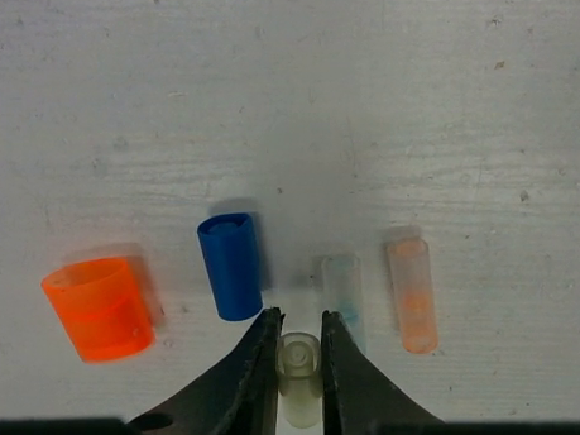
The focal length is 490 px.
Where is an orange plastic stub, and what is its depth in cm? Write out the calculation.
Location: (95, 296)
Endpoints: (81, 263), (116, 358)
Apparent span = sqrt((116 - 81)^2 + (358 - 263)^2) = 101 px
Real span ≈ 3.3 cm
Depth = focal length * real span / apparent span = 490 * 3.3 / 101 = 16.0 cm
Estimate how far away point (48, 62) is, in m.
0.133
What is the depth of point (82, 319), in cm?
15.3
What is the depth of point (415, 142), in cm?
14.4
